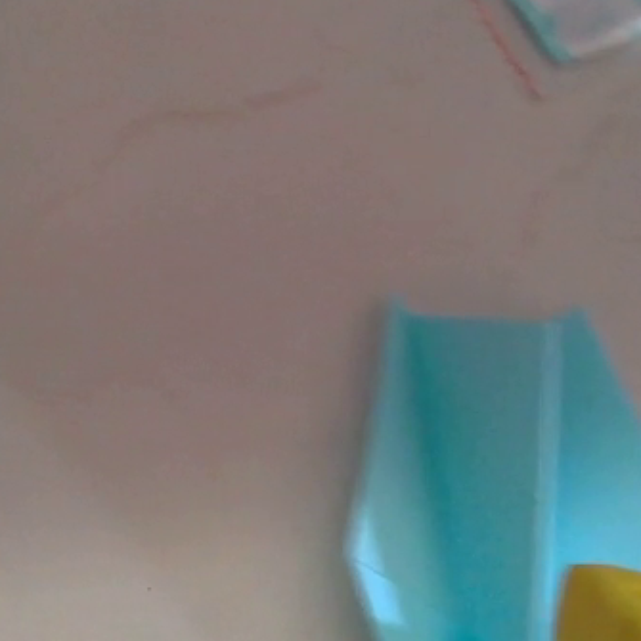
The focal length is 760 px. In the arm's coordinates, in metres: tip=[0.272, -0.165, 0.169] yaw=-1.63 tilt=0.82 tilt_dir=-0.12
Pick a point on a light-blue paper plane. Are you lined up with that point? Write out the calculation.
Light-blue paper plane: pixel (473, 442)
Going straight down, the gripper lands at: (234, 614)
Gap right in the picture ≈ 0.078 m
Gap up in the picture ≈ 0.052 m
Picture right, in the arm's axes = (cos(yaw), sin(yaw)) = (cos(-1.63), sin(-1.63)) = (-0.059, -0.998)
Picture up, in the arm's axes = (-sin(yaw), cos(yaw)) = (0.998, -0.059)
Move = gap right * picture right + gap up * picture up = 0.078 * (-0.059, -0.998) + 0.052 * (0.998, -0.059) = (0.047, -0.081) m
Target = tip + move = (0.272, -0.165) + (0.047, -0.081) = (0.319, -0.246) m
Length of the move = sqrt(0.047^2 + (-0.081)^2) = 0.094 m
Lined up (within 0.02 m)? 0.094 >= 0.02, so no
